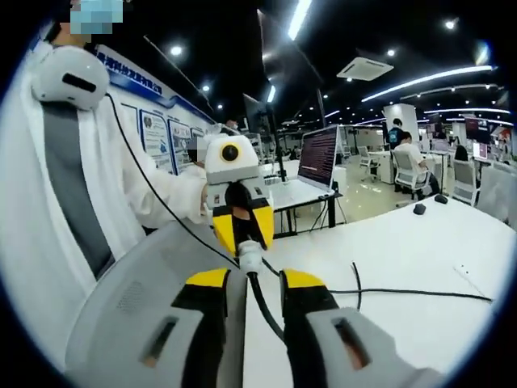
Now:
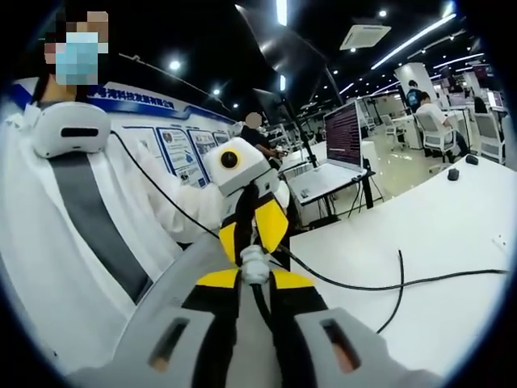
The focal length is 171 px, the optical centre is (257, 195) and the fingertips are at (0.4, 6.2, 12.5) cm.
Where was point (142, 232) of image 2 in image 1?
[112, 205]
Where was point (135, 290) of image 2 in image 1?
[97, 265]
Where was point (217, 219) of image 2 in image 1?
[188, 209]
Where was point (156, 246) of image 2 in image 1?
[123, 223]
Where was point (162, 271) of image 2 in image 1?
[126, 250]
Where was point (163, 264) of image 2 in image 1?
[127, 244]
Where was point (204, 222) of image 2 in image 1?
[174, 210]
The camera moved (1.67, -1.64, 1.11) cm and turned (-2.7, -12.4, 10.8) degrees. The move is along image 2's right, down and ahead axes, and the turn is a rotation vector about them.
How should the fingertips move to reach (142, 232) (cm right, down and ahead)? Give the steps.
Same point in image 1: (112, 205)
Lens distortion: too large to triangulate
Depth ≈ 24.1 cm
Right of the camera ≈ -19.9 cm
Down from the camera ≈ 6.4 cm
Offset = (right, down, depth) - fingertips = (-19.9, 6.4, 24.1) - (0.4, 6.2, 12.5) = (-20.3, 0.2, 11.6) cm
Is that point where the fingertips would close? no
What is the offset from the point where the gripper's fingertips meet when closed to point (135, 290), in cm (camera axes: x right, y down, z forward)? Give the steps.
Same point in image 1: (97, 265)
Lens distortion: too large to triangulate
Depth ≈ 16.6 cm
Right of the camera ≈ -17.4 cm
Down from the camera ≈ 13.5 cm
Offset = (right, down, depth) - fingertips = (-17.4, 13.5, 16.6) - (0.4, 6.2, 12.5) = (-17.8, 7.3, 4.1) cm
Is that point where the fingertips would close? no
